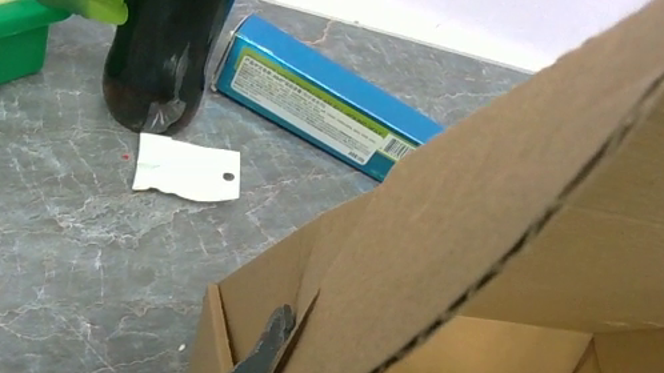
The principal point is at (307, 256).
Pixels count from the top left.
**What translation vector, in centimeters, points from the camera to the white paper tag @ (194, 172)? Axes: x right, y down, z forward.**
[-7.4, -5.5, 34.3]

